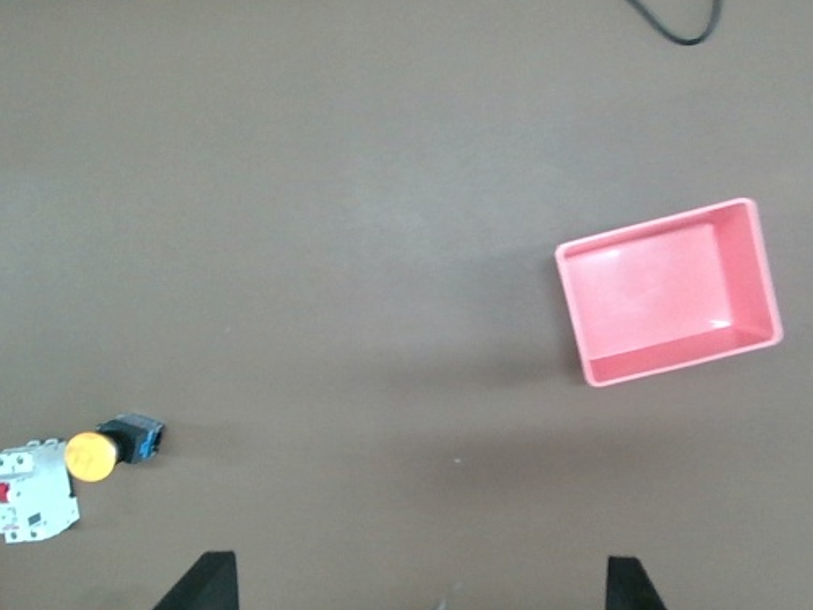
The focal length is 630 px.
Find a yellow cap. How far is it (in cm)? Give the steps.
Position in the image: (93, 455)
Opposite edges: (65, 456), (117, 456)
Size in the image = 117 − 65 = 52 px
Real size ≈ 4.1 cm
Distance from the camera = focal length × real size / size in the image = 630 × 4.1 / 52 = 49.7 cm
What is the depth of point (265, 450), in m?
0.553
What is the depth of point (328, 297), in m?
0.535
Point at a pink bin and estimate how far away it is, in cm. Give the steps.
Position in the image: (669, 292)
Opposite edges: (572, 317), (767, 268)
Size in the image = √((767 − 572)² + (317 − 268)²) = 201 px
Real size ≈ 15.2 cm
Distance from the camera = focal length × real size / size in the image = 630 × 15.2 / 201 = 47.6 cm
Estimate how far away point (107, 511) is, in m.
0.566
